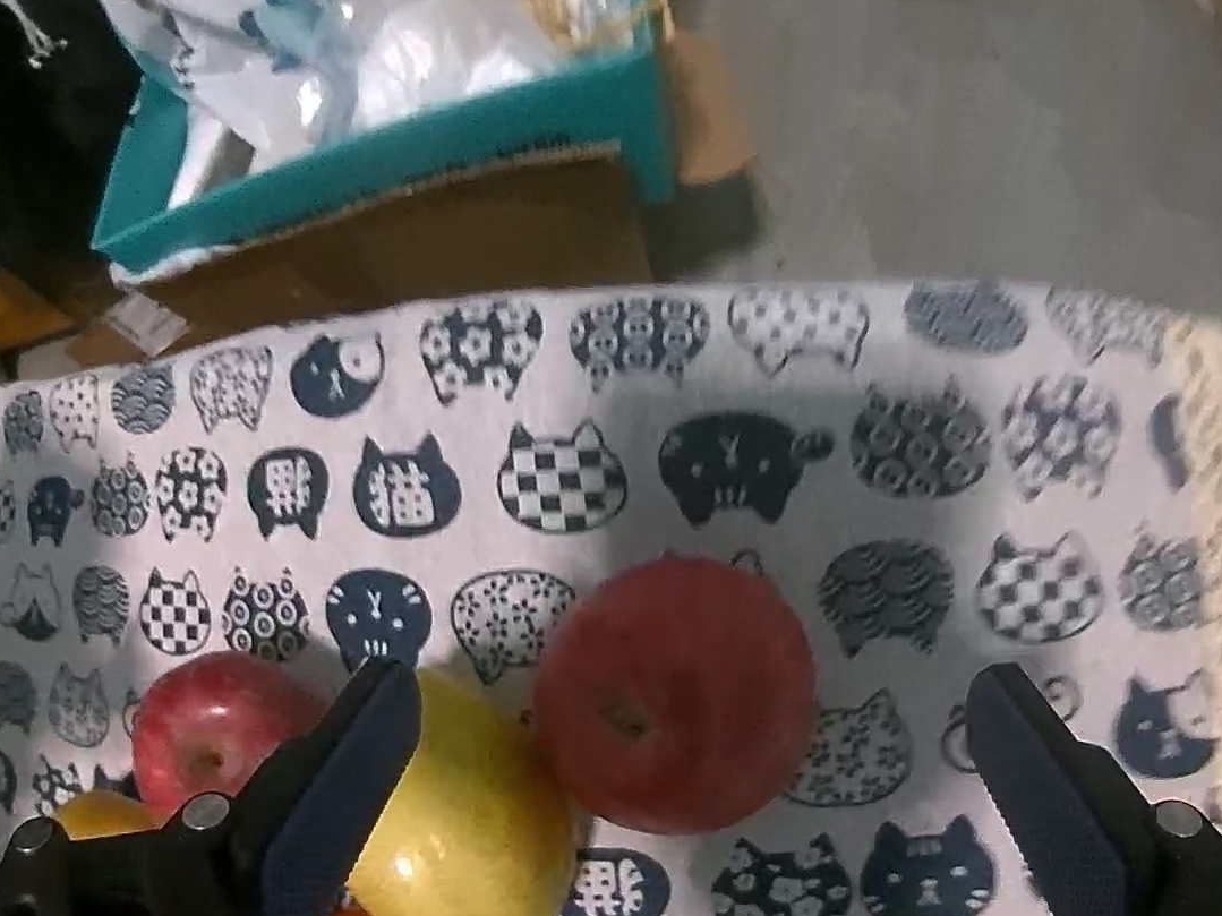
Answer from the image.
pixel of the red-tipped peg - not in frame
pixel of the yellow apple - (467, 833)
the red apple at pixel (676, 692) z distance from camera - 15cm
